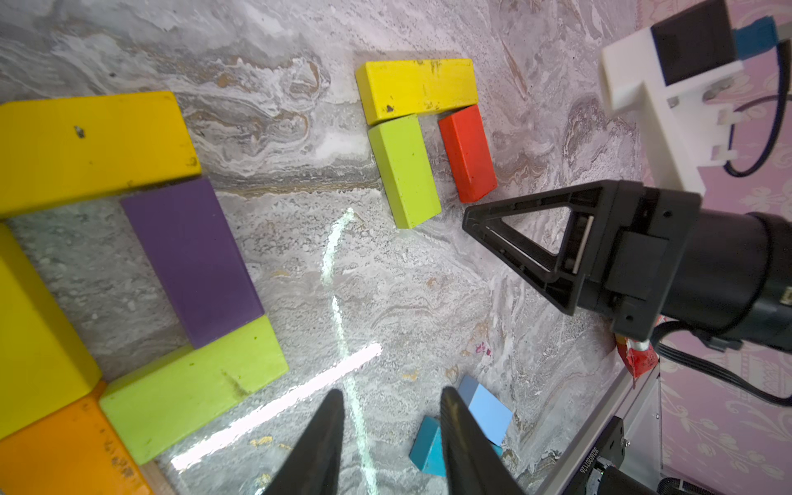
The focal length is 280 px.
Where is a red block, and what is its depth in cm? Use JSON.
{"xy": [466, 147], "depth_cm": 19.6}
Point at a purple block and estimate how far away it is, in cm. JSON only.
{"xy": [177, 219], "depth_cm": 10.8}
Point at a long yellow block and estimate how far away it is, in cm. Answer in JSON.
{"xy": [95, 147], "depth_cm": 9.5}
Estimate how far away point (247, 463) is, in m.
0.140
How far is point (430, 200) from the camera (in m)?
0.180
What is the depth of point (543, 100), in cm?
27.3
